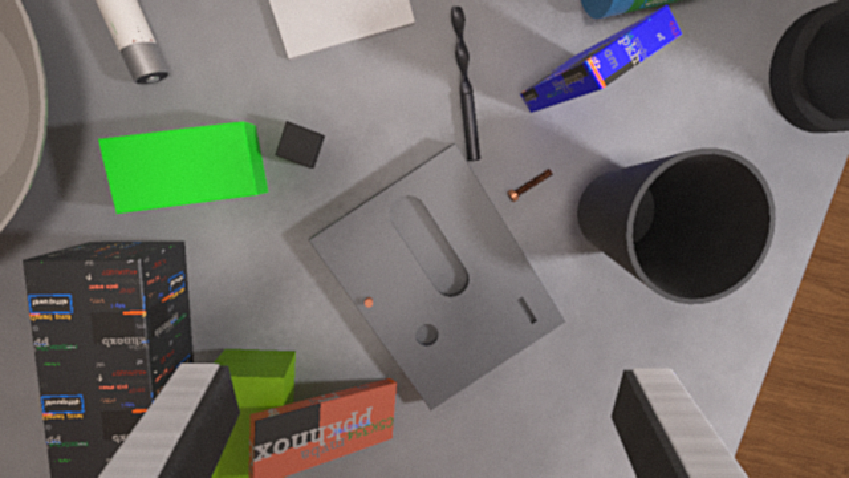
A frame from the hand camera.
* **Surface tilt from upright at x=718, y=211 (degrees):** 8°
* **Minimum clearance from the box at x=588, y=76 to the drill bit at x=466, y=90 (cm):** 3 centimeters
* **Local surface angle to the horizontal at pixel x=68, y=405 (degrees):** 0°
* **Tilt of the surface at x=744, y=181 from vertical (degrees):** 8°
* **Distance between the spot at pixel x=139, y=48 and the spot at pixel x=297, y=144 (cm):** 11 centimeters
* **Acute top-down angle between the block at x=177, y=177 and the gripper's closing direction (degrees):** 8°
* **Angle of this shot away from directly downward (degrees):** 11°
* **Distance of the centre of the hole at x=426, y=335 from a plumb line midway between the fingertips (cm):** 7 centimeters
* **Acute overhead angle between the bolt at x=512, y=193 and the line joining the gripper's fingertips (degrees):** 32°
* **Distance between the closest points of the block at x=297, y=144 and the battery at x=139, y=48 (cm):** 8 centimeters
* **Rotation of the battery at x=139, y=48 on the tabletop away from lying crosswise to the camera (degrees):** 70°
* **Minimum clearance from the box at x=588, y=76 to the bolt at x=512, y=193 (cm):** 4 centimeters
